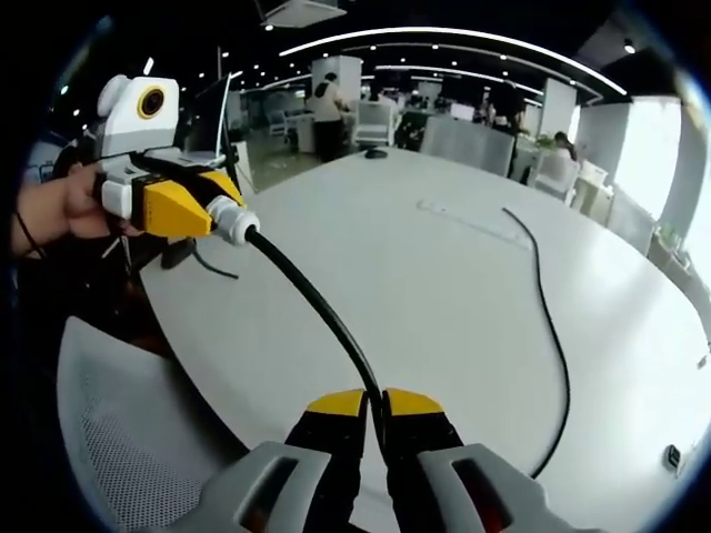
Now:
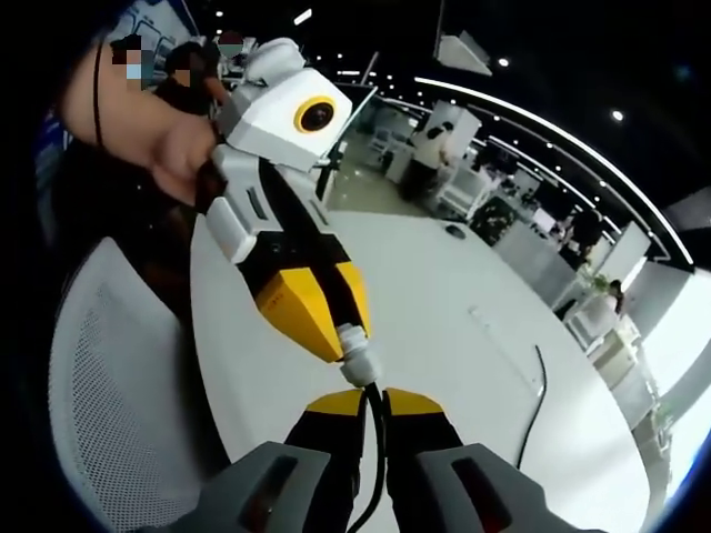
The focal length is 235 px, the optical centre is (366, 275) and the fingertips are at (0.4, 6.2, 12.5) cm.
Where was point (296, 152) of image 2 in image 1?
[151, 134]
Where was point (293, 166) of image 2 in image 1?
[155, 146]
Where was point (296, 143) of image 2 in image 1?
[148, 128]
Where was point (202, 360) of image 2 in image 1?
[190, 371]
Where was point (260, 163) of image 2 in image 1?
[130, 156]
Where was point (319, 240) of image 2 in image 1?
[184, 170]
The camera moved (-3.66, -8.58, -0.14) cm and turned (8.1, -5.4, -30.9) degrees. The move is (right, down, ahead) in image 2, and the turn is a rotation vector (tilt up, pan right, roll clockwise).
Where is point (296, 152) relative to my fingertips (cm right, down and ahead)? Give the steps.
Match in image 1: (151, 134)
Lens distortion: too large to triangulate
Depth by eye ≈ 13.9 cm
Right of the camera ≈ -4.8 cm
Down from the camera ≈ -8.3 cm
From the fingertips = (right, down, depth) - fingertips = (-4.8, -8.3, 13.9) - (0.4, 6.2, 12.5) = (-5.2, -14.5, 1.4) cm
Between the fingers? no
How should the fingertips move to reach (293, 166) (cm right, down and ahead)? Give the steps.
Match in image 1: (155, 146)
Lens distortion: too large to triangulate
Depth by eye ≈ 15.2 cm
Right of the camera ≈ -5.3 cm
Down from the camera ≈ -7.9 cm
From the fingertips = (right, down, depth) - fingertips = (-5.3, -7.9, 15.2) - (0.4, 6.2, 12.5) = (-5.7, -14.1, 2.7) cm
Between the fingers? no
